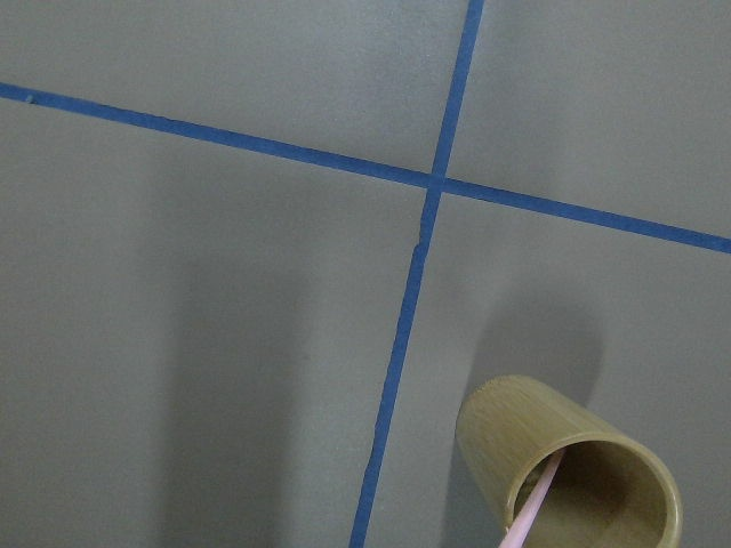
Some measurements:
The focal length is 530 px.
Prompt: Find the depth of the spot at pixel (569,226).
A: 16.9cm
B: 7.8cm
C: 36.7cm
Response: C

Prompt: What's the camera's distance to the spot at pixel (457,177)?
A: 18.9cm
B: 137.0cm
C: 36.5cm
D: 70.8cm
Response: C

Prompt: what is distance of the spot at pixel (207,321) to the camera
A: 16.9cm
B: 80.1cm
C: 36.7cm
Response: C

Prompt: How much distance separates the camera from the spot at pixel (450,83)?
A: 10.9cm
B: 36.4cm
C: 16.3cm
D: 24.3cm
Response: B

Prompt: Does the spot at pixel (6,452) lie beyond 15cm of the camera?
A: No
B: Yes
Response: B

Prompt: How far from the camera would you say the spot at pixel (689,514) is?
A: 37.1cm
B: 25.7cm
Response: A

